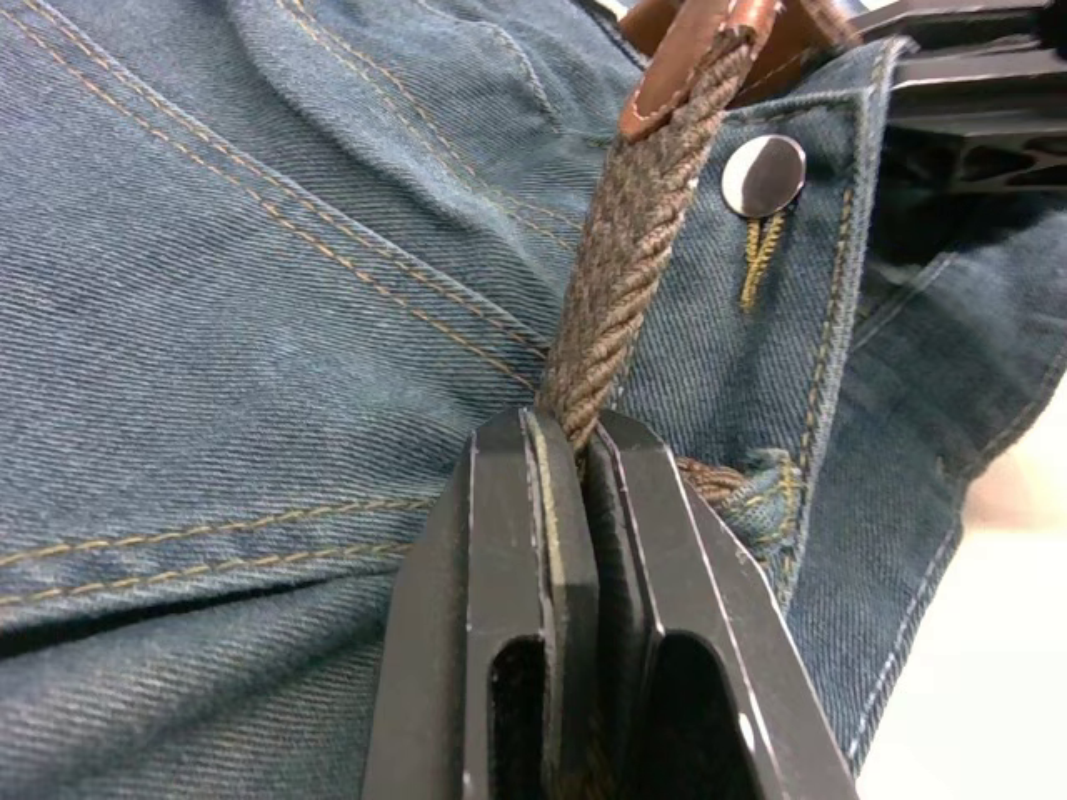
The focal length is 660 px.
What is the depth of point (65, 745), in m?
0.065
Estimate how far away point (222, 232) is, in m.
0.120
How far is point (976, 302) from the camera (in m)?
0.162
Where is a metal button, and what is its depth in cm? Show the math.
Pixel: (764, 172)
Opposite edges: (731, 209), (798, 141)
Size in pixels = √((798 - 731)² + (209 - 141)²) = 95 px
True size ≈ 1.6 cm
Distance = focal length · true size / size in pixels = 660 · 1.6 / 95 = 11.1 cm
